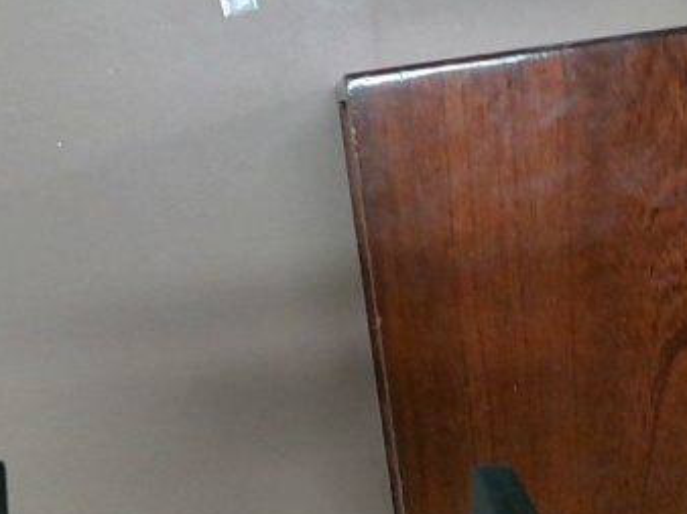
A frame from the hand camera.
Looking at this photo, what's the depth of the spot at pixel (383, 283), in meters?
Its depth is about 0.362 meters.

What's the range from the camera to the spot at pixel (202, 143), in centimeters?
Approximately 55.2 centimeters.

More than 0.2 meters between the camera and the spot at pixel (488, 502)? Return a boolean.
false

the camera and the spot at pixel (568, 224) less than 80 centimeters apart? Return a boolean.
true

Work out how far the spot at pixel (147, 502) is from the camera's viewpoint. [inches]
The spot at pixel (147, 502) sits about 23.5 inches away.

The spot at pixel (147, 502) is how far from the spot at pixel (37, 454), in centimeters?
About 9.0 centimeters, straight-line.

